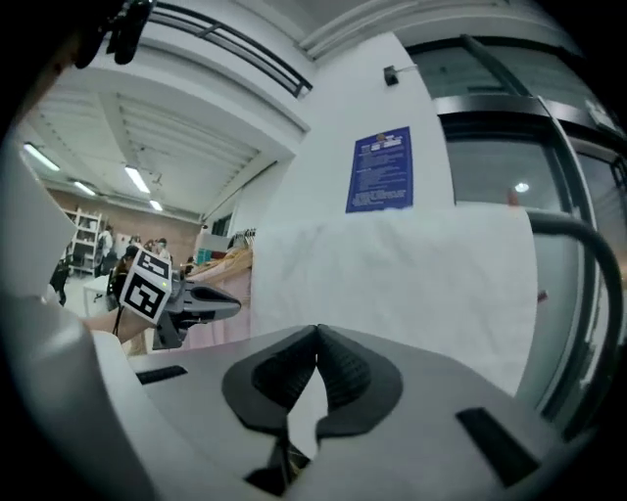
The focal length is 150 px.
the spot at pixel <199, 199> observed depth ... 128.7 inches
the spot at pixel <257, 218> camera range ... 55.6 inches
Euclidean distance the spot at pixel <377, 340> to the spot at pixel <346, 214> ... 25.7 inches
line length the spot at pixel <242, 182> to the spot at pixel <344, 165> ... 69.7 inches
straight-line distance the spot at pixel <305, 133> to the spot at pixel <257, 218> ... 36.7 inches
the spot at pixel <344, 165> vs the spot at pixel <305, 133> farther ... the spot at pixel <305, 133>
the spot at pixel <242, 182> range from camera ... 74.4 inches
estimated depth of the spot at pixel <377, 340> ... 3.3 inches
